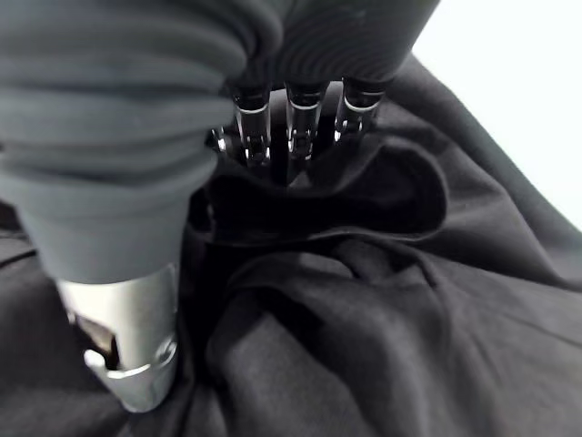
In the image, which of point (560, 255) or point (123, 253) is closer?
point (123, 253)

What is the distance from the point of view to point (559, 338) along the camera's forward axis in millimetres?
82

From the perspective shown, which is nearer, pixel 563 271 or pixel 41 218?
pixel 41 218

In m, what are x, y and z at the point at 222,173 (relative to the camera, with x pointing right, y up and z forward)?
(-0.019, 0.020, 0.099)

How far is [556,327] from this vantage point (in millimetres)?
85

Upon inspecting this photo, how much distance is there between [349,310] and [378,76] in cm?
6.2

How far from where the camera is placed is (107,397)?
81 millimetres

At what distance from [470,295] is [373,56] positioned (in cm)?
7.5

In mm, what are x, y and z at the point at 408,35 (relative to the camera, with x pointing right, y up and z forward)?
(27, 41, 60)

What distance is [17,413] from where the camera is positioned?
3.81 inches

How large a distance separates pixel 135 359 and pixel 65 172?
4.2cm

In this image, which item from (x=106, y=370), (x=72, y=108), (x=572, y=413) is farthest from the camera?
(x=572, y=413)

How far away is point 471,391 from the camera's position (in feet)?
0.238

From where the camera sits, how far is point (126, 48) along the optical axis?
3.6 centimetres

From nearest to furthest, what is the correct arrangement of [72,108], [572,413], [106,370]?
1. [72,108]
2. [106,370]
3. [572,413]

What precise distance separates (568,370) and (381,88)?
0.316 ft

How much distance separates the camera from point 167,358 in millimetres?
70

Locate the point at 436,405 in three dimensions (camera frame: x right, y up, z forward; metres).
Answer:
(0.039, -0.042, 0.070)

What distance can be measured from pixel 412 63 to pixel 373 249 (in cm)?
9.4

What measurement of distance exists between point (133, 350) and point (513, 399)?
0.093 meters

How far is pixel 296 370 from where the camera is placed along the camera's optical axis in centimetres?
7.2

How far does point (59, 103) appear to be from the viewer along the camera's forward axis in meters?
0.037

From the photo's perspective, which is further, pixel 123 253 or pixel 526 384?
pixel 526 384
